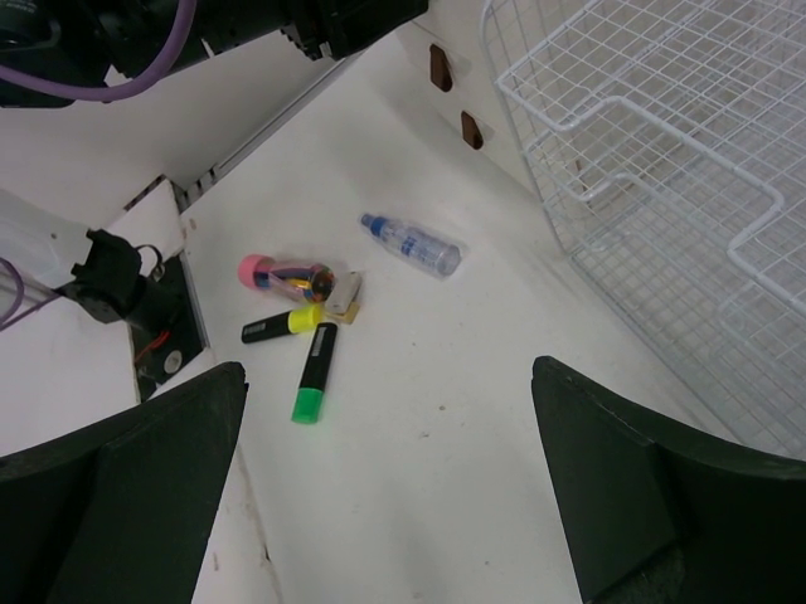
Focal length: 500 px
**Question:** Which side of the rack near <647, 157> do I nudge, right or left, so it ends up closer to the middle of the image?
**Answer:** right

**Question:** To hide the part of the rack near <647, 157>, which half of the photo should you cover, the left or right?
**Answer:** right

